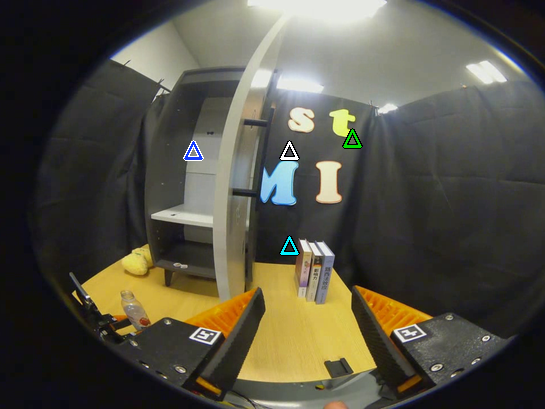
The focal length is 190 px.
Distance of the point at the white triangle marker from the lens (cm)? 110.6
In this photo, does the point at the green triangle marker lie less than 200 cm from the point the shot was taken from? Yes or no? yes
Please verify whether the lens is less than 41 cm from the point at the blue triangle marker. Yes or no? no
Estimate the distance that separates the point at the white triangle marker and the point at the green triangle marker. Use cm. 45.9
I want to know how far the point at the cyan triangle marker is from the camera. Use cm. 110.0
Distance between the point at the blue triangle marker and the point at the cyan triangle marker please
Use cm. 81.5
